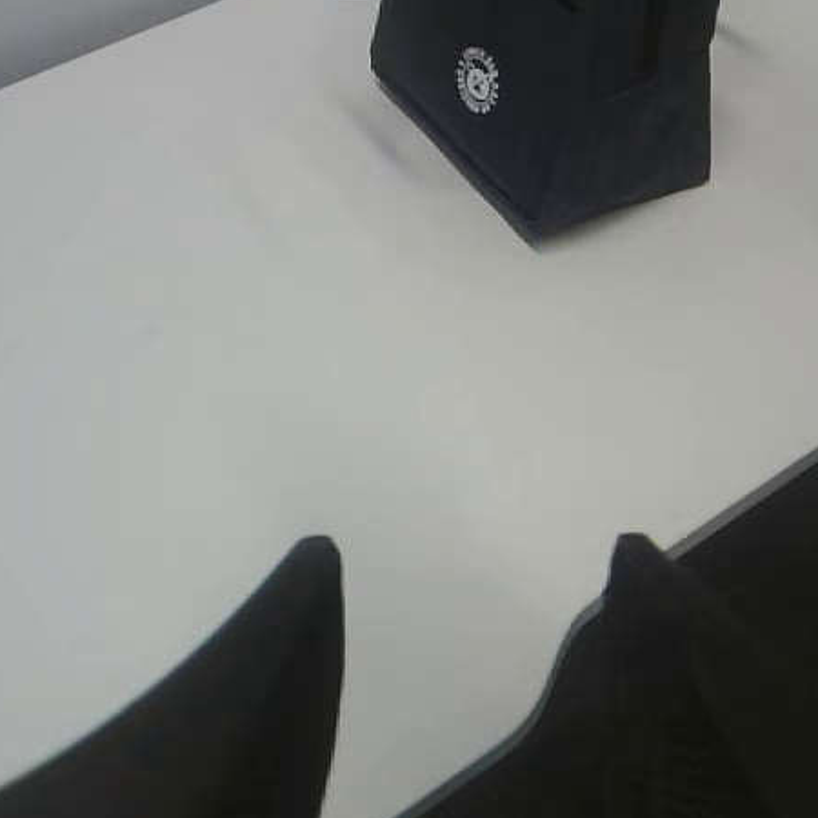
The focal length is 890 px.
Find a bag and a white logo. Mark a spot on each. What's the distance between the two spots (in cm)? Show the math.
Bag: at (553, 73), depth: about 43.5 cm
White logo: at (477, 66), depth: about 48.1 cm
Difference in the image plane: about 4.0 cm
Depth difference = 48.1 - 43.5 = 4.6 cm
Total distance = sqrt(difference in the image plane^2 + depth difference^2) = sqrt(4.0^2 + 4.6^2) = 6.1 cm
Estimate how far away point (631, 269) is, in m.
0.495
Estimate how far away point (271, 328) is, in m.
0.495
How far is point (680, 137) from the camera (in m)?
0.485
